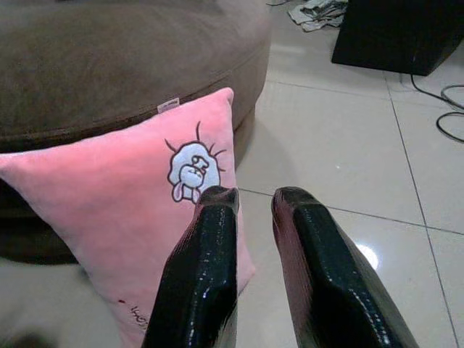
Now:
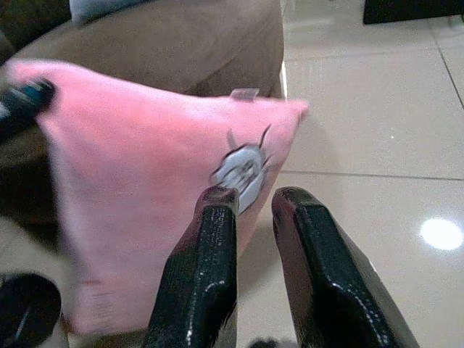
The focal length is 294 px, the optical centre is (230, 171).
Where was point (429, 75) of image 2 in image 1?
[382, 122]
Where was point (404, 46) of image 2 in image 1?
[363, 90]
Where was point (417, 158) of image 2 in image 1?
[367, 197]
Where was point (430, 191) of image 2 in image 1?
[375, 230]
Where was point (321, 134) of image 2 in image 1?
[285, 159]
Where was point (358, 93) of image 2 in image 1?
[321, 126]
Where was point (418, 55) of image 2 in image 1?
[374, 102]
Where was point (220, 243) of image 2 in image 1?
on the gripper
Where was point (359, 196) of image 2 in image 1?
hidden
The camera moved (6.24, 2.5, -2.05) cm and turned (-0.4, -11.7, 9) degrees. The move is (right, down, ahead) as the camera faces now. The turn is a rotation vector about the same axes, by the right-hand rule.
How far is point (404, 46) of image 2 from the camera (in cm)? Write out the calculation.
Same point in image 1: (363, 90)
Lens distortion: small
Without the rotation = (363, 90) rotated by (0.4, 11.7, -9) degrees = (427, 50)
Disparity in x = 427 - 404 = 23 px
Pixels from centre = 427 - 230 = 197 px
Depth = (focal length × move right - pixels from centre × move ahead) / disparity = (294 × 6.24 - 197 × (-2.05)) / 23 = (1834.56 - (-403.85)) / 23 = 2238.41 / 23 = 97.3 cm
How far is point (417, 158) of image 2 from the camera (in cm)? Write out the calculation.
Same point in image 1: (367, 197)
Lens distortion: small
Without the rotation = (367, 197) rotated by (0.4, 11.7, -9) degrees = (451, 168)
Disparity in x = 451 - 417 = 34 px
Pixels from centre = 451 - 230 = 221 px
Depth = (focal length × move right - pixels from centre × move ahead) / disparity = (294 × 6.24 - 221 × (-2.05)) / 34 = (1834.56 - (-453.05)) / 34 = 2287.61 / 34 = 67.3 cm
